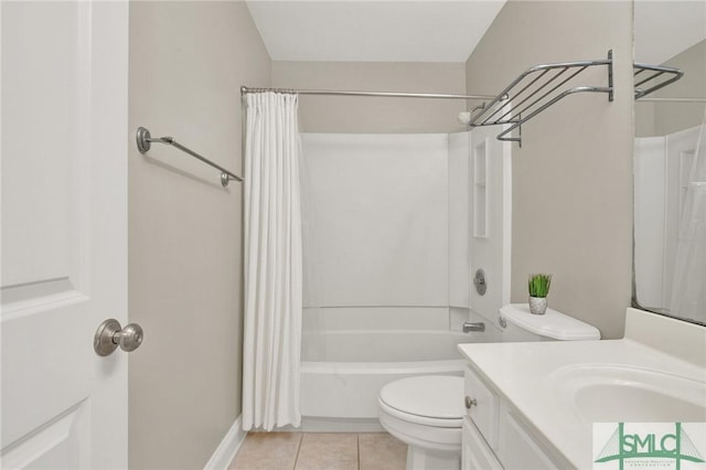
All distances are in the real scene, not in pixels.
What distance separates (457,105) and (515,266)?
1.45 metres

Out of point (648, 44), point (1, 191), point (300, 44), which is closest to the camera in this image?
point (1, 191)

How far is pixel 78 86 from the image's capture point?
536 millimetres

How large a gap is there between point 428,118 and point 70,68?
8.17ft

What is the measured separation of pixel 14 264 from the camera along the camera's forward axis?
0.44 metres

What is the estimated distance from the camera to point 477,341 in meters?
2.27

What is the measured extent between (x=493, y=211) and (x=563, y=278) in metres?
0.72

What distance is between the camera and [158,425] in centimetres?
111

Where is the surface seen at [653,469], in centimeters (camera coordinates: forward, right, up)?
(52, 46, -36)

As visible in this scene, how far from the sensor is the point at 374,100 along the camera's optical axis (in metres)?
2.68

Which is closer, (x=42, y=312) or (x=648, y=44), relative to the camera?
(x=42, y=312)

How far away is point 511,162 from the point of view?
1.87 metres

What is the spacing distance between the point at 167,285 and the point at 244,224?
786mm

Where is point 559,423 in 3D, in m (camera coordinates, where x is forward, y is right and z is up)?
(0.58, 0.35, -0.32)

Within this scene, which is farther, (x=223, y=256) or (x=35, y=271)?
(x=223, y=256)

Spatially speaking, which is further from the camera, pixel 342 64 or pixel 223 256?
pixel 342 64

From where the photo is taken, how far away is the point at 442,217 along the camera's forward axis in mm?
2592

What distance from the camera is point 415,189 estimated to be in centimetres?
260

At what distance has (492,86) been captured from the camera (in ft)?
7.12

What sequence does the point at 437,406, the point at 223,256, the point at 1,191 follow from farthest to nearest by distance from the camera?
the point at 223,256, the point at 437,406, the point at 1,191

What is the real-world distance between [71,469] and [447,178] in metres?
2.49

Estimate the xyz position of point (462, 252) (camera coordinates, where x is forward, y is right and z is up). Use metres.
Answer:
(2.51, 0.81, -0.13)

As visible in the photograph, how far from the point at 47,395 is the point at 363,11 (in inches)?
88.9
